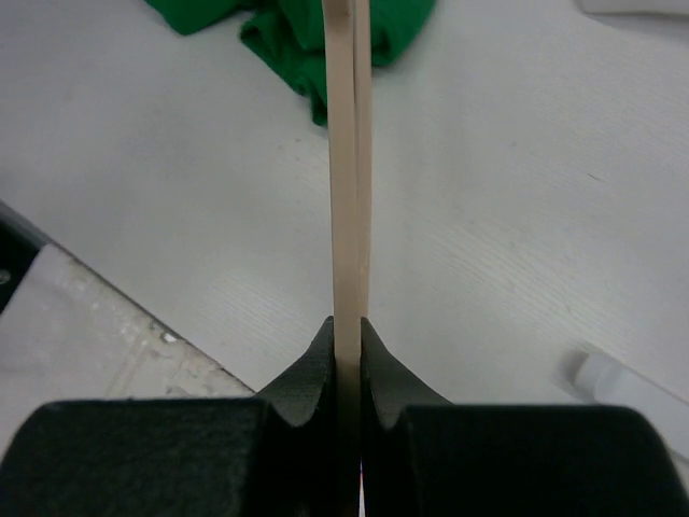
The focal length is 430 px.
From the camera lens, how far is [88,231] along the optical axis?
371 millimetres

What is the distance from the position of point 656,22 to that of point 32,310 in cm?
55.5

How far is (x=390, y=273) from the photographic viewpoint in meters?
0.324

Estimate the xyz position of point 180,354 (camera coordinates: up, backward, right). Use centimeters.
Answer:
(-7.2, -33.7, -13.8)

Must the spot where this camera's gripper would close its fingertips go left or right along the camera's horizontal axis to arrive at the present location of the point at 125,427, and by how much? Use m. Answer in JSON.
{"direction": "left", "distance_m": 0.017}

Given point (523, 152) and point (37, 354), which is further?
point (37, 354)

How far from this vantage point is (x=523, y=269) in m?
0.309

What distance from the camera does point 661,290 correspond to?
0.960ft

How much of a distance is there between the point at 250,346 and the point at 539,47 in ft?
1.072

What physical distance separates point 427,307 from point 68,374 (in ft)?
0.988

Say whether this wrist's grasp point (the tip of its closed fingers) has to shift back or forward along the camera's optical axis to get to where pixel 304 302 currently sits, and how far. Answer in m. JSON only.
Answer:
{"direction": "forward", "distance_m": 0.182}

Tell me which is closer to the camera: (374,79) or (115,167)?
(374,79)

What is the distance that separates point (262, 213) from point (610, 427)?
333 mm

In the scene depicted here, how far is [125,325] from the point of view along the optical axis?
0.347 metres

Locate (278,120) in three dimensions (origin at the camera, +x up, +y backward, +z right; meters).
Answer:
(0.122, -0.356, -0.063)

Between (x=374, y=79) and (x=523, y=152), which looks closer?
(x=523, y=152)

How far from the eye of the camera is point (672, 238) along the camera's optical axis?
29.6 cm

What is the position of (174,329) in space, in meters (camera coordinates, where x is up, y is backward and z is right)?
(-0.052, -0.346, -0.146)

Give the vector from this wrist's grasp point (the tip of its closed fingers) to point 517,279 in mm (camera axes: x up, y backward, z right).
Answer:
(7, -160, 122)

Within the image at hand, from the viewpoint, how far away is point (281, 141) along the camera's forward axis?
1.158 ft

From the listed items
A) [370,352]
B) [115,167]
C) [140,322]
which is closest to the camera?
[370,352]

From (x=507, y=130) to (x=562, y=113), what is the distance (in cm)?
4.2

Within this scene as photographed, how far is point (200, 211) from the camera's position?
1.169 ft

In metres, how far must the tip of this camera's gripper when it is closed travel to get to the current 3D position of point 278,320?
0.194

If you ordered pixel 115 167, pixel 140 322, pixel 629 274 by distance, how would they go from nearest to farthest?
pixel 629 274, pixel 140 322, pixel 115 167

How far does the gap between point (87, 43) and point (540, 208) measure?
43.5 cm

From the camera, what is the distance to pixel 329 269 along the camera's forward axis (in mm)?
332
